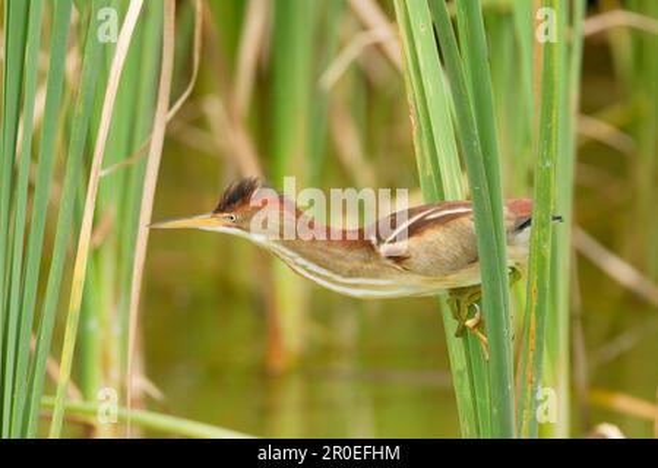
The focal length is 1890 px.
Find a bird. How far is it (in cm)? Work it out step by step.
Position in the image: (375, 247)
Edges: (152, 224), (524, 268)
Apparent size = sqrt((524 - 152)^2 + (268 - 224)^2) = 375 px
Actual size: about 26.0 cm
Distance from the camera = focal length * actual size / apparent size = 1890 * 26.0 / 375 = 131.0 cm
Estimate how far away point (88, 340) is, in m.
1.857
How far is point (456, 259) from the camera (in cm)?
130.5
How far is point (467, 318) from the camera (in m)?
1.320
